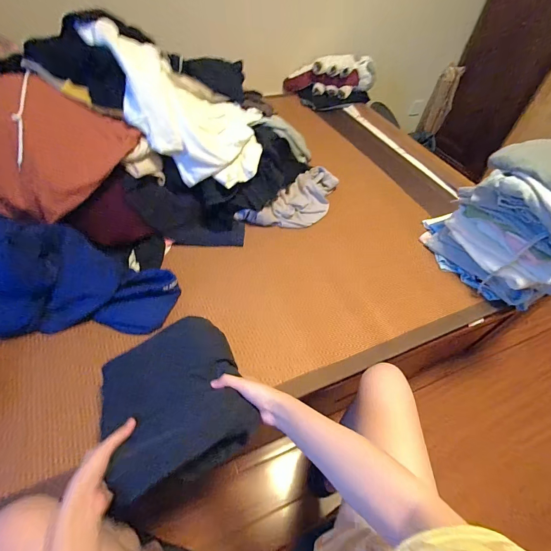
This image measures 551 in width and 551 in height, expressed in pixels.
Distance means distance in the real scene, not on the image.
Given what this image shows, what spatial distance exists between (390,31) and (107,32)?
1986mm

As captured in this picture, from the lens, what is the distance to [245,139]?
88.4cm

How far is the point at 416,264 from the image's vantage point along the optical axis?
908mm

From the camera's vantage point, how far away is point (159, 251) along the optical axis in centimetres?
87.0

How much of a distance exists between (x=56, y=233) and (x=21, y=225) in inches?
2.79

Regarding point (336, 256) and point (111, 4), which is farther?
point (111, 4)

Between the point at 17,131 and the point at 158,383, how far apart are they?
627 mm

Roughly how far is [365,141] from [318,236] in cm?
80.6

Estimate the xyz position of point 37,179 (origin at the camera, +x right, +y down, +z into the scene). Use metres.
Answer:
(-0.535, -0.215, 0.690)

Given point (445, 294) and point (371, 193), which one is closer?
point (445, 294)

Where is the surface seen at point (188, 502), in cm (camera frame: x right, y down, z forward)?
(-24.8, 64.6, 87.4)

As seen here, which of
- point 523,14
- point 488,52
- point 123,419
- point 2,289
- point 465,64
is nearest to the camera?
point 123,419

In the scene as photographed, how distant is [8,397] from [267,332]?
540 millimetres

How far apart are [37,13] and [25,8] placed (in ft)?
0.168

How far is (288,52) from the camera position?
2110mm

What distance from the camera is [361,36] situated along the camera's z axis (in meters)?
2.022

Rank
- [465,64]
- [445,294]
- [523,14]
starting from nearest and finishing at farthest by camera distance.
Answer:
1. [445,294]
2. [523,14]
3. [465,64]

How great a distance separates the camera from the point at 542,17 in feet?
4.956

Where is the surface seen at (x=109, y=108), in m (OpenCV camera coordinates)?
(-0.393, -0.396, 0.725)

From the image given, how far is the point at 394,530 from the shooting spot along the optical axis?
30.6 cm

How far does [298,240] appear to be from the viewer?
3.112ft

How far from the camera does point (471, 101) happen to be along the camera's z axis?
1961 millimetres

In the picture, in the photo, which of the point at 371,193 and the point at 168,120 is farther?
the point at 371,193
